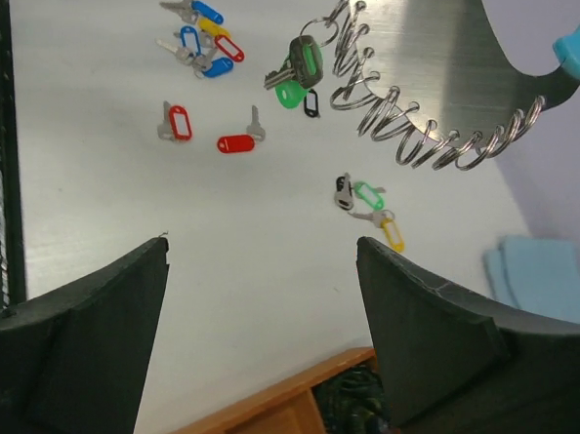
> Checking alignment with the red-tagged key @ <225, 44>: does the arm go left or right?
left
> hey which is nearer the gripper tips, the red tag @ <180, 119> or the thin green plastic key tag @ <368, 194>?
red tag
